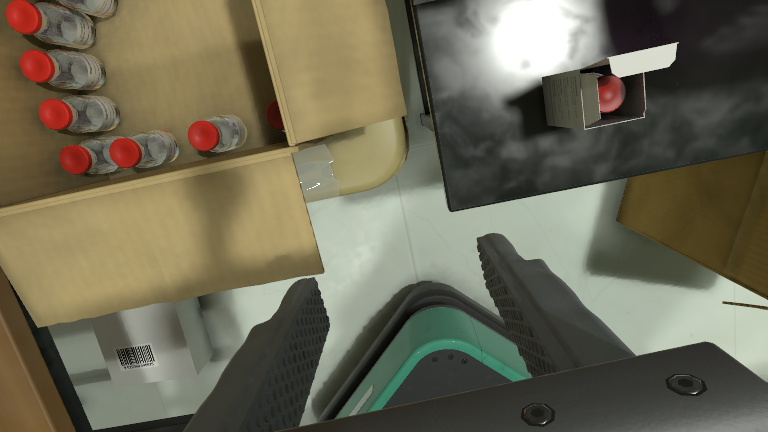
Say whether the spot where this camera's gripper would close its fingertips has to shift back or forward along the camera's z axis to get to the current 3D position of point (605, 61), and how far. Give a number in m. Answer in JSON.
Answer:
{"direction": "forward", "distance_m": 0.050}

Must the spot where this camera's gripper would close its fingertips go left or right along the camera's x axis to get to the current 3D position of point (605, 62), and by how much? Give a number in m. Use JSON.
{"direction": "right", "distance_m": 0.116}

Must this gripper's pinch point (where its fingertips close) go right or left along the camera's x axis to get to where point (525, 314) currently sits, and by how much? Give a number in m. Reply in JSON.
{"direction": "right", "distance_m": 0.029}

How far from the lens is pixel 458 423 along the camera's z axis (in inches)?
2.53

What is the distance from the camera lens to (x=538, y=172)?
0.338m

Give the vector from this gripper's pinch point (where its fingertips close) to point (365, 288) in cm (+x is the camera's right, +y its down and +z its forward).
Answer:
(-4.4, 11.6, 67.4)

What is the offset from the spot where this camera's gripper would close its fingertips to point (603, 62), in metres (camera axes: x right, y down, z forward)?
(0.114, -0.113, 0.054)

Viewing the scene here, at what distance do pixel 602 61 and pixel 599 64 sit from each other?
0.58 inches

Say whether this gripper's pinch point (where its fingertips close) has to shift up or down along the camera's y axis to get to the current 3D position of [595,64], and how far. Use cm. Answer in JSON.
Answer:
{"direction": "up", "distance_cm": 11.3}

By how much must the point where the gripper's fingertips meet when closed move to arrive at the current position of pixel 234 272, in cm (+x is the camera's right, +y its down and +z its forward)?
(-10.3, 0.8, 9.2)

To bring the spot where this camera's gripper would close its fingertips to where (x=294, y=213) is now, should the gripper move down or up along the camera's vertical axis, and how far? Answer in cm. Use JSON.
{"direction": "up", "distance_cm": 3.0}

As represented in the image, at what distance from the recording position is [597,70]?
308 millimetres

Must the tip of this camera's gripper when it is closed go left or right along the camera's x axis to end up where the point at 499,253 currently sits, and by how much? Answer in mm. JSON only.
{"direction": "right", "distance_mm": 34}

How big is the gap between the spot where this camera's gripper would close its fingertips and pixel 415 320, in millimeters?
523

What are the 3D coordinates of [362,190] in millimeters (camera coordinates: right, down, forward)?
(-20, -23, 396)

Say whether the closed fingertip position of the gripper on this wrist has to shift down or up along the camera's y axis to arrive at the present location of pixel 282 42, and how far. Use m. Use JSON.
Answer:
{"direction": "up", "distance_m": 0.122}

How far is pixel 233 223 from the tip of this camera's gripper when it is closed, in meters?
0.130

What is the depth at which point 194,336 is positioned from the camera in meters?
0.838
